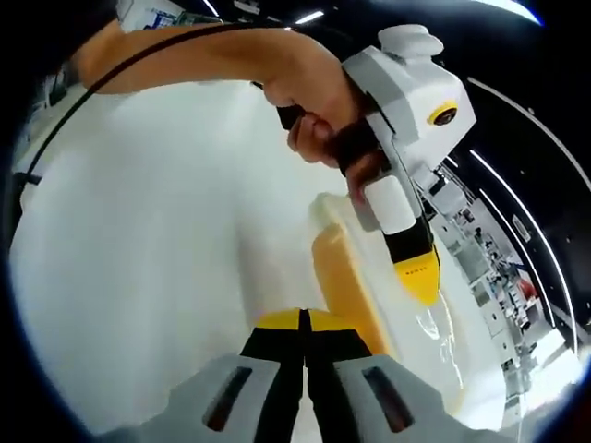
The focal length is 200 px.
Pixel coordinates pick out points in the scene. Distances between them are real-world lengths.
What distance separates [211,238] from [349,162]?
12.7cm

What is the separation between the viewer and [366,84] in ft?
0.279

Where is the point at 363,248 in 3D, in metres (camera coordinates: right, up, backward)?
(0.086, -0.036, -0.288)

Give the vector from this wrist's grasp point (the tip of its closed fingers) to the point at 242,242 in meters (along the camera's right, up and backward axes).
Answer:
(-0.071, 0.040, -0.045)

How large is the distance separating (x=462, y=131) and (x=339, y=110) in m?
3.897

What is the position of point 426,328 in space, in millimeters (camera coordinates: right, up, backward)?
(194, -168, -241)

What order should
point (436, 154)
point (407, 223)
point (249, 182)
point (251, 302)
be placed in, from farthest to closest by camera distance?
point (436, 154) > point (249, 182) > point (251, 302) > point (407, 223)

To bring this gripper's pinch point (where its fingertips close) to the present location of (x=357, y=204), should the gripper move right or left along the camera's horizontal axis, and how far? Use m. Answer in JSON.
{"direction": "right", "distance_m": 0.020}

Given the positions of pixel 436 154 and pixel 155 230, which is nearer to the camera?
pixel 155 230

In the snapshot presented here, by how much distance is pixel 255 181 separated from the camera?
248 mm

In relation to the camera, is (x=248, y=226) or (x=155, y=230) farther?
(x=248, y=226)

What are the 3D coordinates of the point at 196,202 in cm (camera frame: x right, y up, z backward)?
(-10.9, 2.2, -16.9)

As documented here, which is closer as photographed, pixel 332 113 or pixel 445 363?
pixel 332 113

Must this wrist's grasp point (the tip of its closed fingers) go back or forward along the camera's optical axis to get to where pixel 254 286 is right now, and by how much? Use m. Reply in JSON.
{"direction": "forward", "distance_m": 0.022}

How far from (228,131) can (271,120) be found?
221 millimetres

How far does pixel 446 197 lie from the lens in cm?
193.2

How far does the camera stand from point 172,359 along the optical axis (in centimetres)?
7.6

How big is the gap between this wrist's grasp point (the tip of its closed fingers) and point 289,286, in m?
0.050

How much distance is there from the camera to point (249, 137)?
13.12 inches

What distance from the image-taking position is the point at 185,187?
0.560ft

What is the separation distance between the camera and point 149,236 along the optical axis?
0.118 metres

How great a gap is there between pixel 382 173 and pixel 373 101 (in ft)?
0.138

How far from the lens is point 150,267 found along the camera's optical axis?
0.346 feet

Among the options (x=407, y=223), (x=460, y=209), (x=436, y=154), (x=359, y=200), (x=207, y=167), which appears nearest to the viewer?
(x=407, y=223)

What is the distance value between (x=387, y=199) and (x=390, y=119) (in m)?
0.050

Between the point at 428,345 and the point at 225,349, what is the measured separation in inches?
11.17

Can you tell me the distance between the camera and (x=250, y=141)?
1.057 ft
